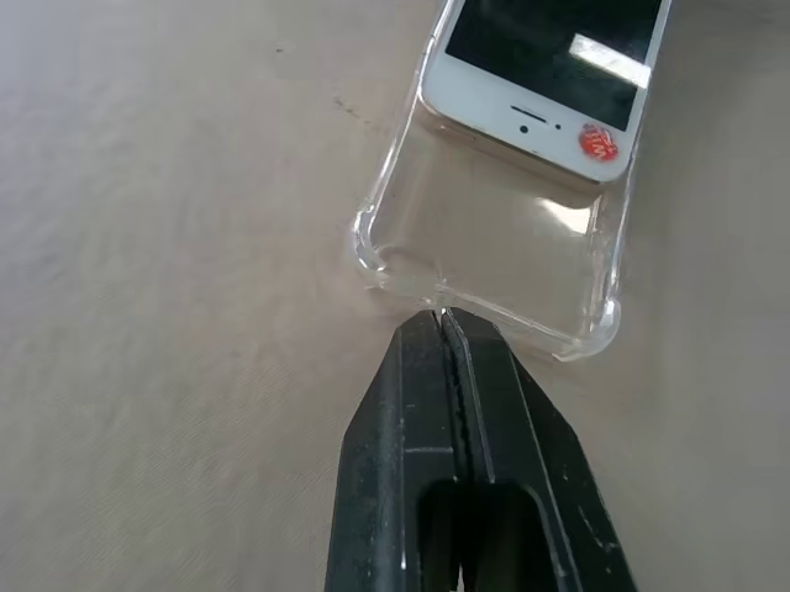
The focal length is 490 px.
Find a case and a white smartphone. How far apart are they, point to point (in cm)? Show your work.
Case: at (462, 227), depth ≈ 12.0 cm
White smartphone: at (547, 77), depth ≈ 12.5 cm
Offset in the image plane ≈ 4.6 cm
Depth offset = 12.5 - 12.0 = 0.5 cm
Straight-line distance = √(offset in the image plane² + depth offset²) = √(4.6² + 0.5²) = 4.6 cm
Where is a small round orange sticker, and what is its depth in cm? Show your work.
Location: (596, 141)
Opposite edges: (581, 134), (617, 152)
Apparent span = √((617 - 581)² + (152 - 134)²) = 40 px
True span ≈ 1.0 cm
Distance from the camera = focal length · true span / apparent span = 490 · 1.0 / 40 = 12.2 cm
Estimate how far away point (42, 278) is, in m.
0.098
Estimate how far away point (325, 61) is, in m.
0.127
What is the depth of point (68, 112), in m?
0.111
